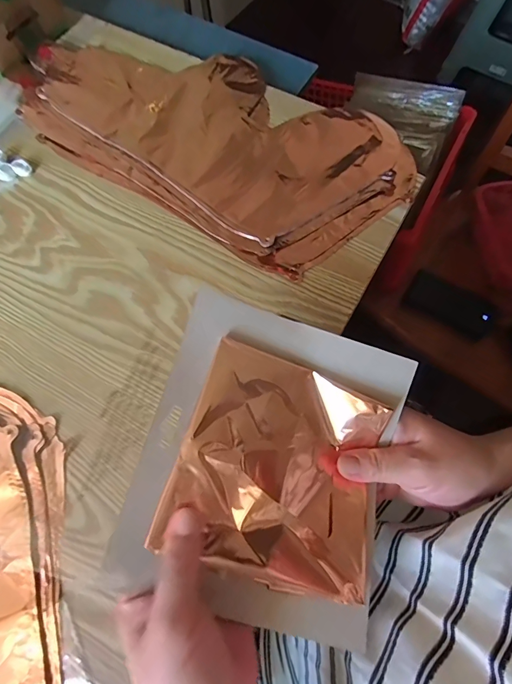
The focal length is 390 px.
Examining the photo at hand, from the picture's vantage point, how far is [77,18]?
0.537m

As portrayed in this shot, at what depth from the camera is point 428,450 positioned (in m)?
0.263

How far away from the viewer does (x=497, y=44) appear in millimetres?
1366

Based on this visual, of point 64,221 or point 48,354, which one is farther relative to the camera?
point 64,221

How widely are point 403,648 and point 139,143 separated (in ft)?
1.671

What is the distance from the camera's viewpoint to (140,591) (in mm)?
220

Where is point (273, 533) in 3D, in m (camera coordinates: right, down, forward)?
(0.010, 0.118, 0.240)

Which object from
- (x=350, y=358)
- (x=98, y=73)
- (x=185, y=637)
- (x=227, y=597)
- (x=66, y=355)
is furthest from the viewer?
(x=98, y=73)

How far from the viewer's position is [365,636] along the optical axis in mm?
237

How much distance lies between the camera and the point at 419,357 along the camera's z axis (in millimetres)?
726

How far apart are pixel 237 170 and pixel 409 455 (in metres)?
0.337

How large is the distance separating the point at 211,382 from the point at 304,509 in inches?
4.03

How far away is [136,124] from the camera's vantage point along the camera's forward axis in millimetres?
456

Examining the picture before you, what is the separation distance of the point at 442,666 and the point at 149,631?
15.0 cm

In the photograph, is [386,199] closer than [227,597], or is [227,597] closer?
[227,597]

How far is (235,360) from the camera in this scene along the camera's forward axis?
268 millimetres

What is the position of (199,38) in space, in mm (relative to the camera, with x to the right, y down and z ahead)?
(-75, -407, 522)

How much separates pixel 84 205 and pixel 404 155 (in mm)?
356

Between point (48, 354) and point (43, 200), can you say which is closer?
point (48, 354)

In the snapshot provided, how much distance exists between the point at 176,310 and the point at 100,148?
0.755ft

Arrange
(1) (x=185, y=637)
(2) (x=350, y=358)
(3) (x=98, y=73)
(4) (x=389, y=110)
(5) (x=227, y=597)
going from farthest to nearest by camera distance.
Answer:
(4) (x=389, y=110) → (3) (x=98, y=73) → (2) (x=350, y=358) → (5) (x=227, y=597) → (1) (x=185, y=637)

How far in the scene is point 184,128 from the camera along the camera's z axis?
449mm

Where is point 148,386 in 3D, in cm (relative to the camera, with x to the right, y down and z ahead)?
(-9.8, 4.0, 35.5)
